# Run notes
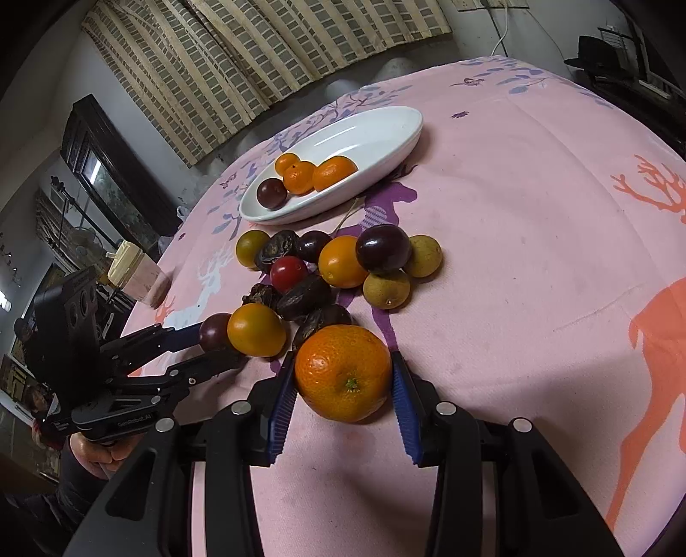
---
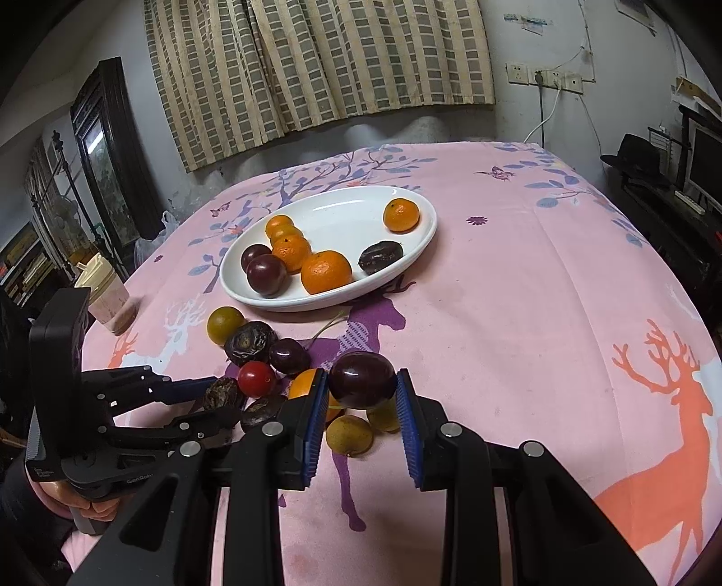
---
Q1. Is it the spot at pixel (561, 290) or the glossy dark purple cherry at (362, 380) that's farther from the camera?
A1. The spot at pixel (561, 290).

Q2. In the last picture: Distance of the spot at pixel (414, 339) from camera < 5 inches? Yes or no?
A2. No.

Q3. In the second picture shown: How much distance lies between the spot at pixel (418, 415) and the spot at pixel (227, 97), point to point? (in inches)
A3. 48.9 inches.

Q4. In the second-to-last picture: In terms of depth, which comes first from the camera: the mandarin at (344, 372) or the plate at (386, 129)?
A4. The mandarin.

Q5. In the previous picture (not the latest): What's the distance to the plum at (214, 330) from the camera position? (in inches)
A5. 7.0 inches.

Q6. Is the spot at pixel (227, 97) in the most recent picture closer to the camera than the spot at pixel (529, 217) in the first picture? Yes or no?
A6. No.

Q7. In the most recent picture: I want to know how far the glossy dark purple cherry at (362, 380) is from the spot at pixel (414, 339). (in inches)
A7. 3.8 inches.

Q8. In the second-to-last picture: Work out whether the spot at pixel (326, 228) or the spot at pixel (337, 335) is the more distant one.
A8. The spot at pixel (326, 228).

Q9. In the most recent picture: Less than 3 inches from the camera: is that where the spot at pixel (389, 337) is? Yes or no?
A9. No.

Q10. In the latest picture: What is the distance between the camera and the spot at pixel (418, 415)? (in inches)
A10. 3.4 inches.

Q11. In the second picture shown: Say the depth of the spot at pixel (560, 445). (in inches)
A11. 4.6 inches.

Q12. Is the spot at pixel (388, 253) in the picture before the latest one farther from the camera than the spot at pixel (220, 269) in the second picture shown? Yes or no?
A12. No.

